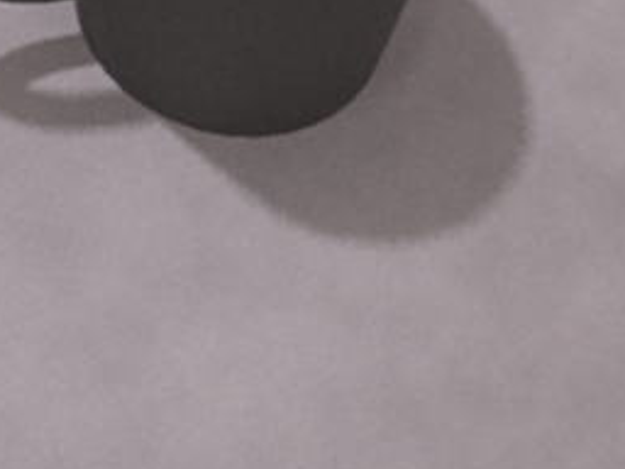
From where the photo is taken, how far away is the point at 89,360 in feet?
0.755

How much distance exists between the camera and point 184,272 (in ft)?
0.802

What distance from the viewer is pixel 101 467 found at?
22.0 centimetres

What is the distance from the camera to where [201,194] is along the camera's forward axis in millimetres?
255

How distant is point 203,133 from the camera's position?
263mm
